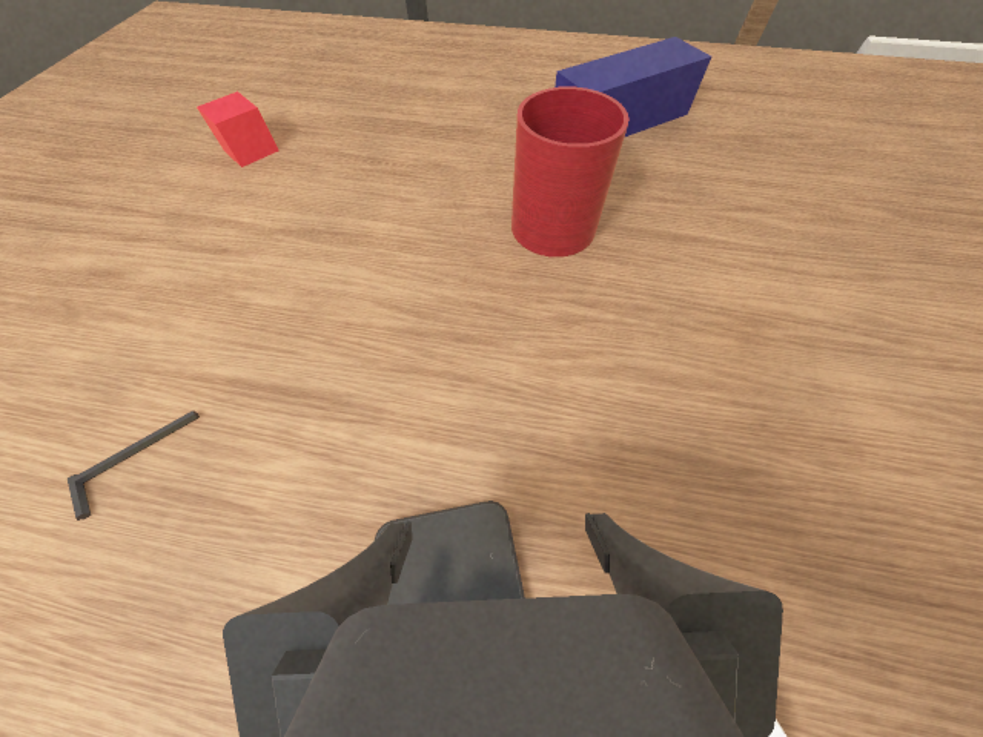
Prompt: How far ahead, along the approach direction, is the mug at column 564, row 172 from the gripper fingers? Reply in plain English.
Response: 0.123 m or so.

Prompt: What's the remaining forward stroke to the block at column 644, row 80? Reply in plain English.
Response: Approx. 0.240 m.

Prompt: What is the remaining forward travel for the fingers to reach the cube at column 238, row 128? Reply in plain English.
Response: About 0.234 m along the axis.

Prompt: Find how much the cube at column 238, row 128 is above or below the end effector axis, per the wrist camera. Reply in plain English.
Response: Around 0.237 m up, I think.

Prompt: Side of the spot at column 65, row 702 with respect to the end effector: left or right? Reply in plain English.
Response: Left, that's it.

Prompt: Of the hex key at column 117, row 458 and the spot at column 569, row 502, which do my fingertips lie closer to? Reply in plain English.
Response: Closest is the spot at column 569, row 502.

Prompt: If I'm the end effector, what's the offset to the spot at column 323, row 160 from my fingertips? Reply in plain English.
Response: About 0.161 m left, 0.220 m up and 0.257 m forward.

